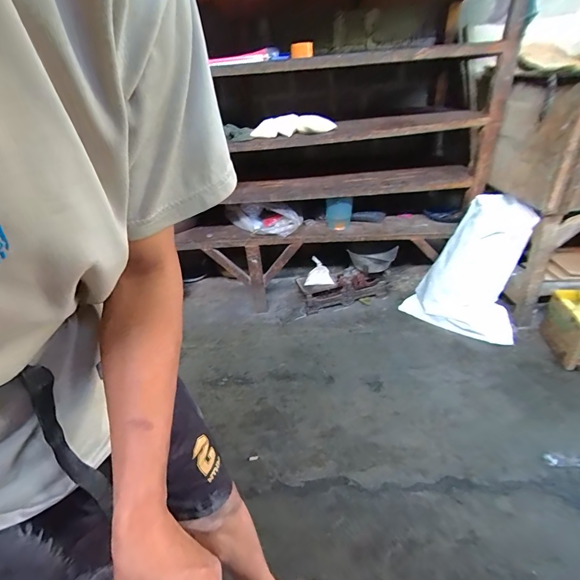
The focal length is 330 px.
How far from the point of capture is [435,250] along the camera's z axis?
5.577 feet

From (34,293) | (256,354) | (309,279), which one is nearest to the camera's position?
(34,293)

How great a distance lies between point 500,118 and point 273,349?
131.3 centimetres

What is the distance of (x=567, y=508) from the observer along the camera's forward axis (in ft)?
2.904

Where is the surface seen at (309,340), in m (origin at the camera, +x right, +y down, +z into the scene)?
(0.093, 0.242, 1.600)

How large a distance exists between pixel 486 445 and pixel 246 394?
850mm

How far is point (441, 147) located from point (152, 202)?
192.6 cm

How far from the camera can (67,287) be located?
202mm

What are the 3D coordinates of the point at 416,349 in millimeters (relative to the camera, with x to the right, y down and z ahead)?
(560, 262, 1469)

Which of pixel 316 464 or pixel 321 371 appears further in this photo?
pixel 321 371

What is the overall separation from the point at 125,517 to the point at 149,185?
252 mm

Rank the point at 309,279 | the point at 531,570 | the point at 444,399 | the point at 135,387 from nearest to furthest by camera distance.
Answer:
the point at 135,387 < the point at 531,570 < the point at 444,399 < the point at 309,279

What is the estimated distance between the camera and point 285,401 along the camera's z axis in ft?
4.199

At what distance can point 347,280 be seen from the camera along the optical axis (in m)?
1.734

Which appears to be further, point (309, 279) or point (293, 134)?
point (309, 279)

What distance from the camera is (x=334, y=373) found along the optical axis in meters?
1.395

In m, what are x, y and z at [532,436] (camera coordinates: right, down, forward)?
(0.784, 0.473, 1.075)

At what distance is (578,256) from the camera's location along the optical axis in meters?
1.688

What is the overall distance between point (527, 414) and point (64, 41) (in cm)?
148.0

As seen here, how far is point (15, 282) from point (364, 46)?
187.3 centimetres

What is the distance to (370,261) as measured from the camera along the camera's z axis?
1.673m

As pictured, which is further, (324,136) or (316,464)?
(324,136)

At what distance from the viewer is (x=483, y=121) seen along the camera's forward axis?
4.172 ft
